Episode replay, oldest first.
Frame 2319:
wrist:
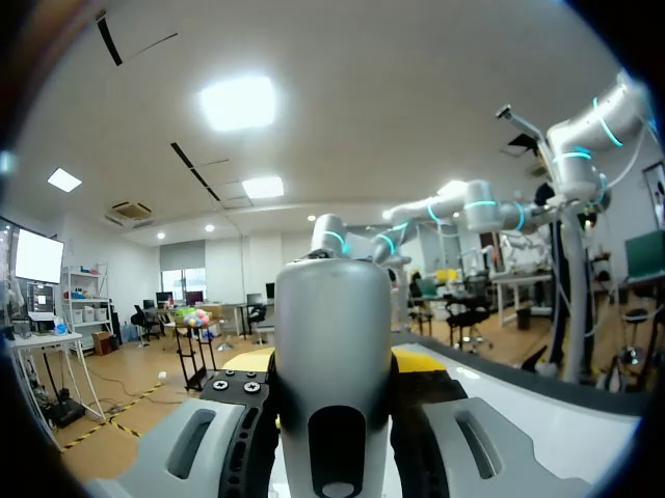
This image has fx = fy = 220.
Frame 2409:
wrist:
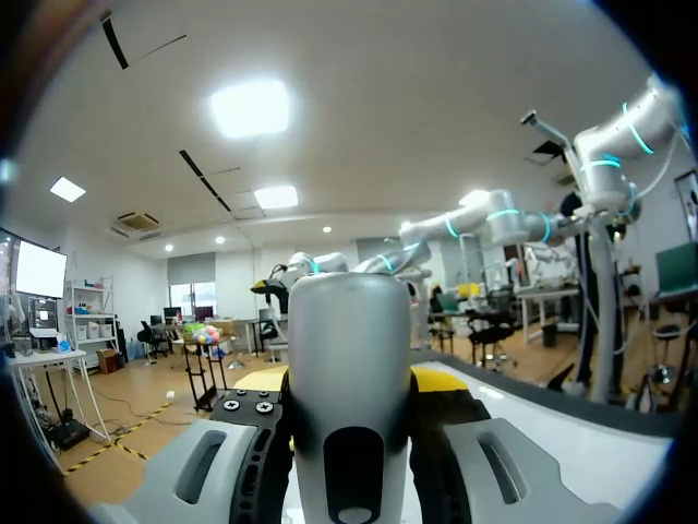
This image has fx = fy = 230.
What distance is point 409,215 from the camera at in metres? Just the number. 4.6
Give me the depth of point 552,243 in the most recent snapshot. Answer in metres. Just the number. 0.7
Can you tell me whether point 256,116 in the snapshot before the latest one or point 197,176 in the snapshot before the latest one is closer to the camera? point 256,116 in the snapshot before the latest one
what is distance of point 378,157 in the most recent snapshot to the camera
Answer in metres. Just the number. 2.6
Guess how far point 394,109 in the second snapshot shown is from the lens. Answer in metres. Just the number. 1.8
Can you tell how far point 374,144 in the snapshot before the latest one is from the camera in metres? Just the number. 2.5
